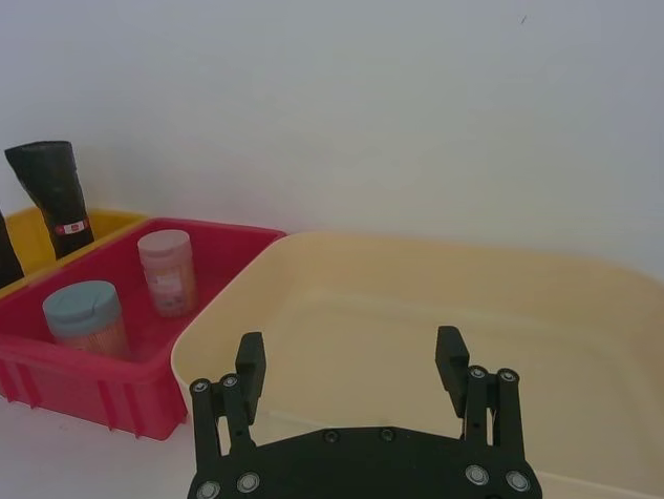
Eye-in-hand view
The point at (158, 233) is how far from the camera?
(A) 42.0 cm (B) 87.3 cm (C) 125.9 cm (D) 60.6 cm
A
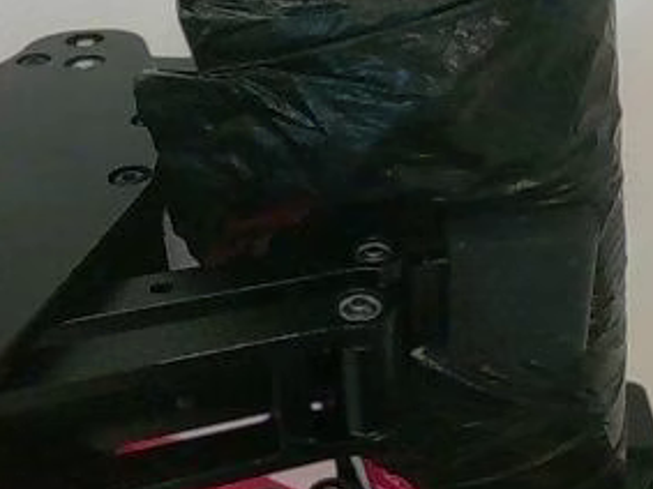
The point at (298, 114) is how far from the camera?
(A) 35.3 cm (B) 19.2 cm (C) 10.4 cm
C
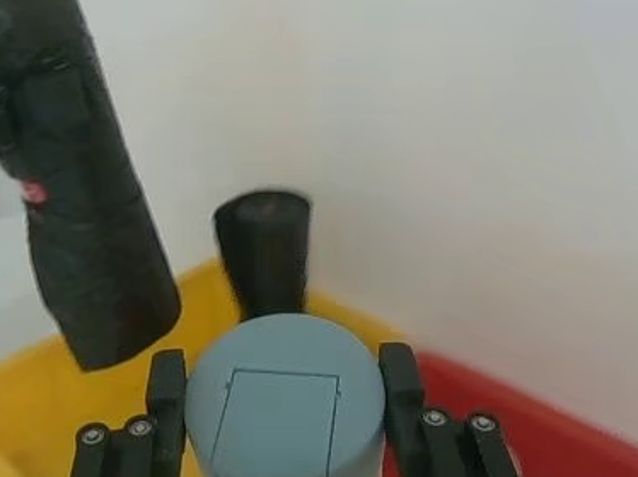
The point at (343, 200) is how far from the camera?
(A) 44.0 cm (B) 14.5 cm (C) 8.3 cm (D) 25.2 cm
A
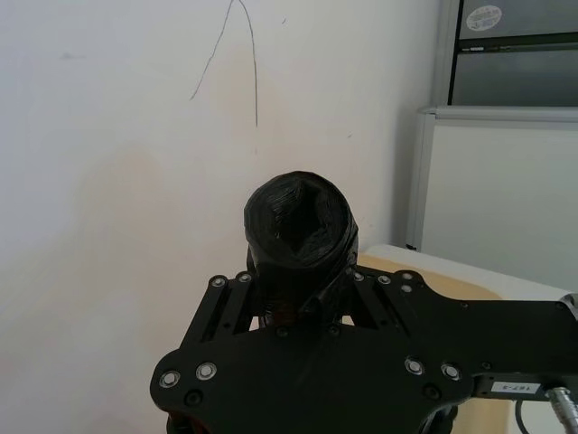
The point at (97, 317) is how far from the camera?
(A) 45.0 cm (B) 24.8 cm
B
